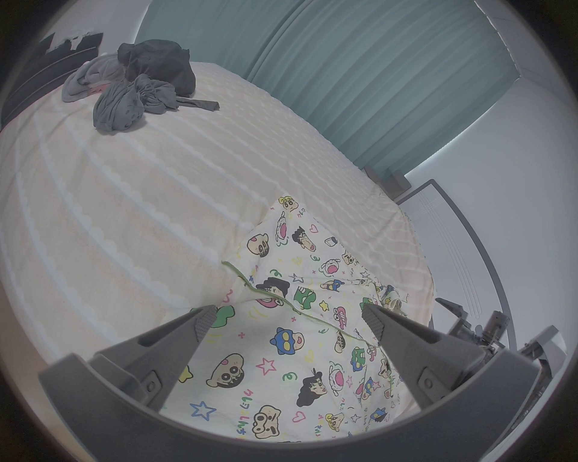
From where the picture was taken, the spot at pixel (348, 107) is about 104.4 centimetres away.
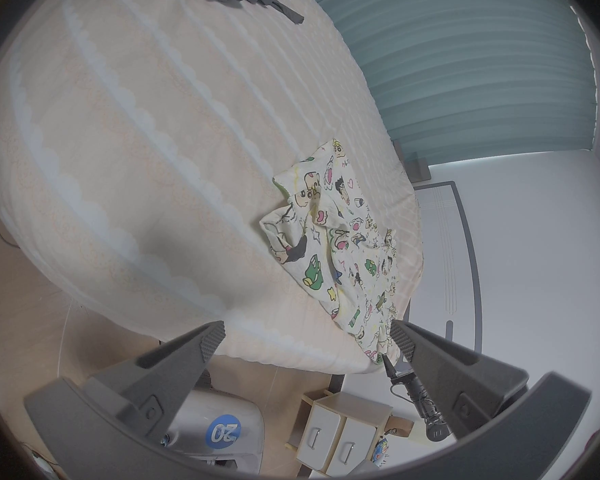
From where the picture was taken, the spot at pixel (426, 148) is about 136.4 centimetres away.
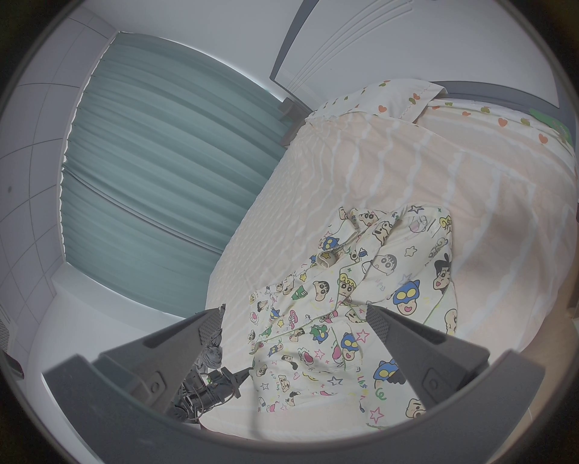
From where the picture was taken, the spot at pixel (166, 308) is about 187.5 centimetres away.
